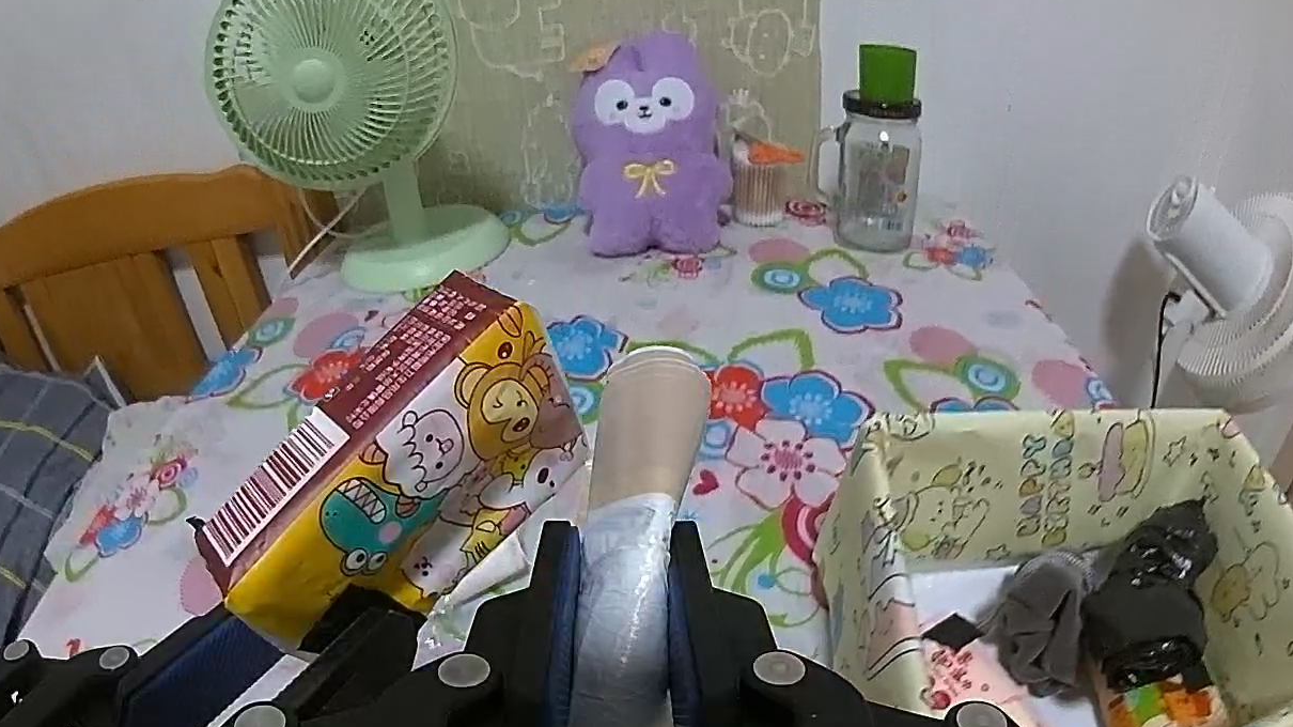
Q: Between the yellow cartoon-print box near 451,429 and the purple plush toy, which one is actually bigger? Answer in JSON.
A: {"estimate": "purple plush toy"}
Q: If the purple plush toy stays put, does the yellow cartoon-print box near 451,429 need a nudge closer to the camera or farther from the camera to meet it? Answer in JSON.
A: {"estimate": "farther"}
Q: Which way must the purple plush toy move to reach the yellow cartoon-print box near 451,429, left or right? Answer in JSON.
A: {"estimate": "left"}
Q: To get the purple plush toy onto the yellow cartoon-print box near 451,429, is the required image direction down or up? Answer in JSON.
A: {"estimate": "down"}
